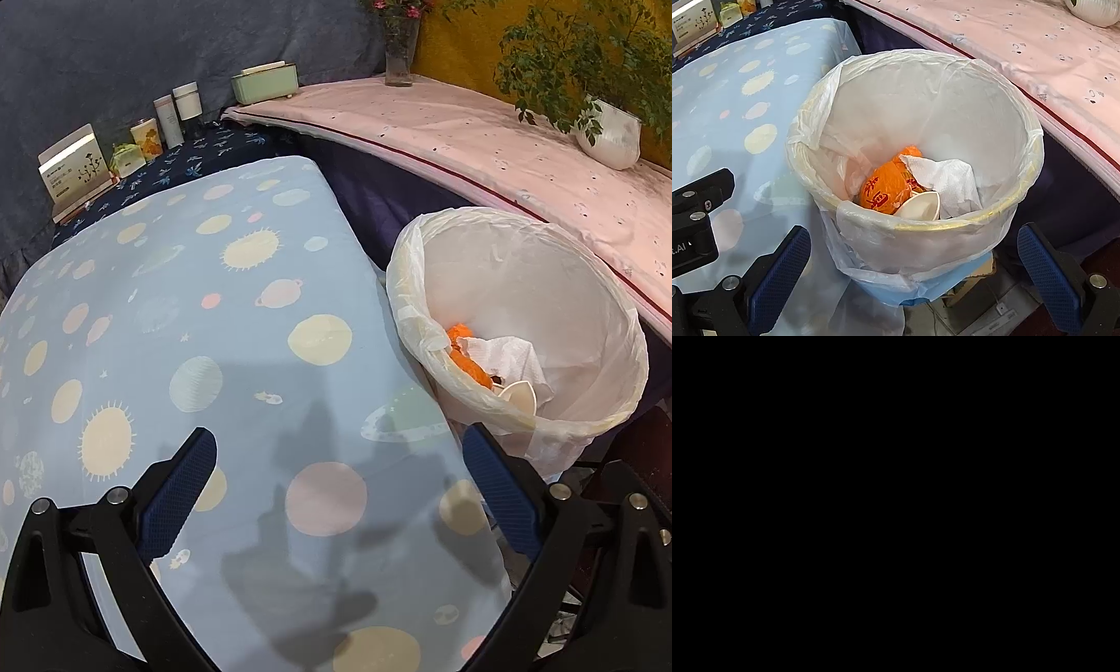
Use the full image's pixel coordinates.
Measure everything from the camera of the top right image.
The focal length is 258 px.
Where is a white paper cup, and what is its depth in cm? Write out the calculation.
Location: (919, 206)
Edges: (901, 206), (939, 206)
Span in pixels = 939 − 901 = 38 px
Actual span ≈ 4.5 cm
Depth = focal length × actual span / span in pixels = 258 × 4.5 / 38 = 30.6 cm
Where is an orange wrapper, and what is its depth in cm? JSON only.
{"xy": [882, 191], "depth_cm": 35.2}
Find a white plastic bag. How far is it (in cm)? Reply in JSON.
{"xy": [1031, 144], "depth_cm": 22.2}
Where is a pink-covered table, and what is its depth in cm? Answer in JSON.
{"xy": [1059, 44], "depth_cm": 33.9}
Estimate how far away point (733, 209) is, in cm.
20.0
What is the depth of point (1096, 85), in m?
0.259
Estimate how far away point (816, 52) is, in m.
0.394
